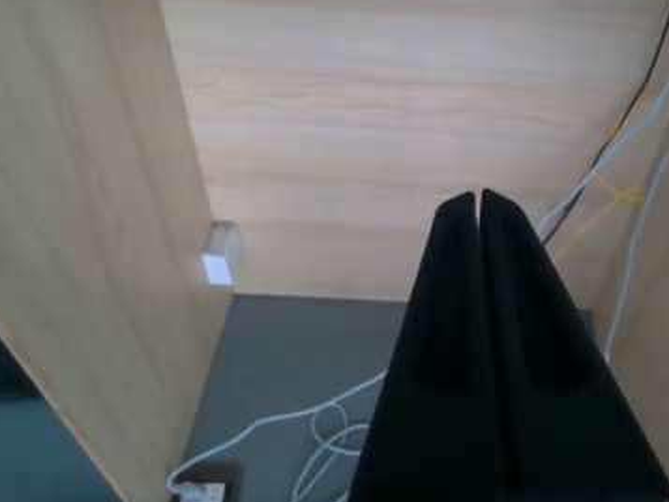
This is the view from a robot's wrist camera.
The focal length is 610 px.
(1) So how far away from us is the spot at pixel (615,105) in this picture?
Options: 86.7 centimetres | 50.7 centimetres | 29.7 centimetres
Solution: 86.7 centimetres
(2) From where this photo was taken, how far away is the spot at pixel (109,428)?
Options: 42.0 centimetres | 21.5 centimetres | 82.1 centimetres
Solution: 82.1 centimetres
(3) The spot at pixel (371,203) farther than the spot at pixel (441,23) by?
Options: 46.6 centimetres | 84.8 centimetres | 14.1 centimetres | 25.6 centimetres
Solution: 25.6 centimetres
